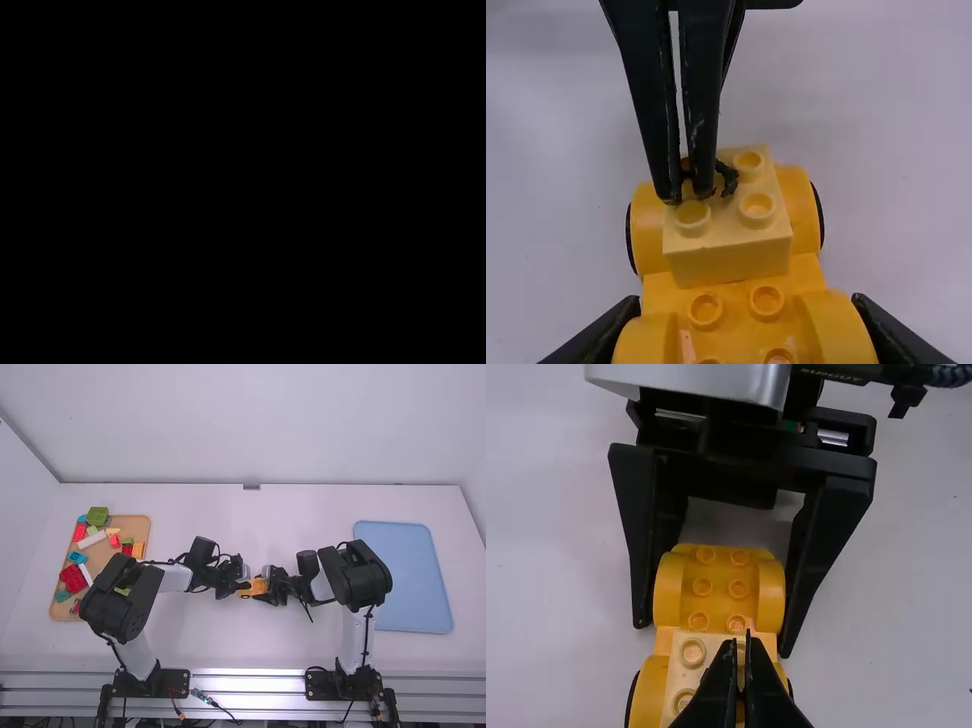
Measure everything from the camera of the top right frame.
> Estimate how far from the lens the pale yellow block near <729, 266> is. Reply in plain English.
From the viewpoint of this photo, the pale yellow block near <729, 266> is 8.5 cm away.
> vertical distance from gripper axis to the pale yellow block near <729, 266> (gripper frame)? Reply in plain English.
In end-effector coordinates, the vertical delta from the gripper's pointing axis to the pale yellow block near <729, 266> is 1.9 cm up.
